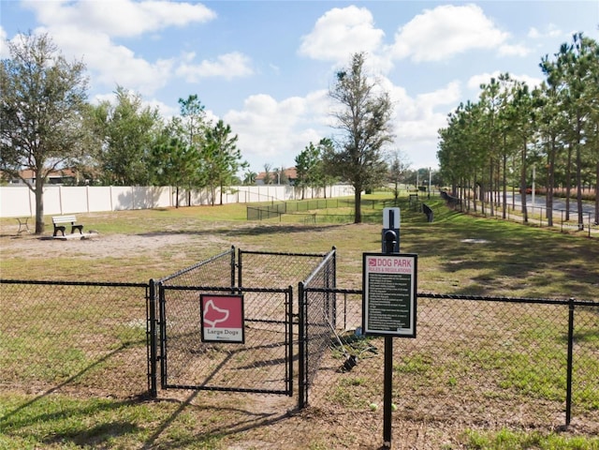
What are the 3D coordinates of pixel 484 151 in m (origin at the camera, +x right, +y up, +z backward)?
(13.55, 5.38, -34.28)

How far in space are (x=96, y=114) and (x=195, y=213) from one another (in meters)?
18.3

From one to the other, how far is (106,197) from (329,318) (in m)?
37.0

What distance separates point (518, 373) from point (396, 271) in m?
2.84

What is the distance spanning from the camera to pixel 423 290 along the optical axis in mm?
10555

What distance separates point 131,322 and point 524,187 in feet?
94.1

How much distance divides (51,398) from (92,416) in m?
0.74

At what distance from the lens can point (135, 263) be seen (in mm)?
14039

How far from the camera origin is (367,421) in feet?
14.9

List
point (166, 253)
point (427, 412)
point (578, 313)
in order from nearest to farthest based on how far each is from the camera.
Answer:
1. point (427, 412)
2. point (578, 313)
3. point (166, 253)

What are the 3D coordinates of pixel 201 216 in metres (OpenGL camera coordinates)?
(-8.80, 0.80, -42.09)

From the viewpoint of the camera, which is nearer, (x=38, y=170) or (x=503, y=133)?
(x=38, y=170)

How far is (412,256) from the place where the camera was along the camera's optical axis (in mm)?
3846

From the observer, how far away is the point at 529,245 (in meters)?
19.1

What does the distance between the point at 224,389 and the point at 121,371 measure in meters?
1.60

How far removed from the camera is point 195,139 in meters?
55.2

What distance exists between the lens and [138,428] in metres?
4.33

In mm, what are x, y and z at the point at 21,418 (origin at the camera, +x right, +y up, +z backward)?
(-2677, -1864, -4512)

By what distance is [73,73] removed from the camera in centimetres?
2130

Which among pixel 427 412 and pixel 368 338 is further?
pixel 368 338

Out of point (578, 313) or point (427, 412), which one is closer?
point (427, 412)

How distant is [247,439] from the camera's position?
418 cm

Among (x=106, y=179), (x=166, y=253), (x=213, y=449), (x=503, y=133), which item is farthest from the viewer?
(x=106, y=179)
